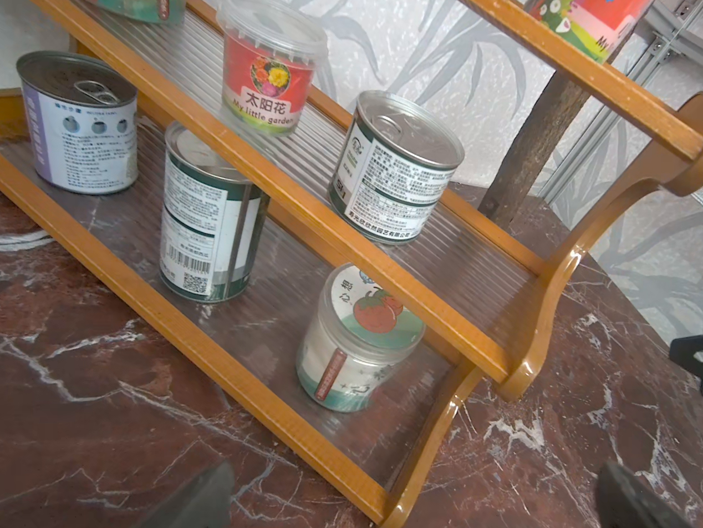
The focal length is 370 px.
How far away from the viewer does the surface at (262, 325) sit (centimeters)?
Around 36.2 centimeters.

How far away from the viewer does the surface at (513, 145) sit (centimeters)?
Around 50.9 centimeters.

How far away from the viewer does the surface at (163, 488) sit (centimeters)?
Around 25.8 centimeters.

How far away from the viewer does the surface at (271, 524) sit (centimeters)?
Around 26.1 centimeters.

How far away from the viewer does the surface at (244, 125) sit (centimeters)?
Around 27.5 centimeters.

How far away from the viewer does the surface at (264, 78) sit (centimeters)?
Around 25.7 centimeters.

